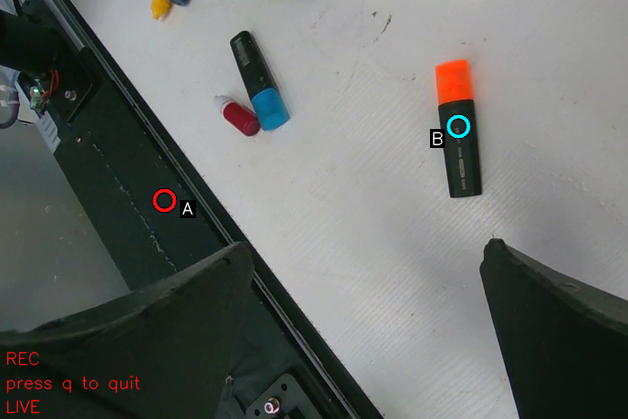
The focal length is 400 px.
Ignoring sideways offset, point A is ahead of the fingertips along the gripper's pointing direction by 19 centimetres.
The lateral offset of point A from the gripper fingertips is 22 centimetres to the left.
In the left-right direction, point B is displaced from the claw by 7 centimetres to the right.
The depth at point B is 30 centimetres.
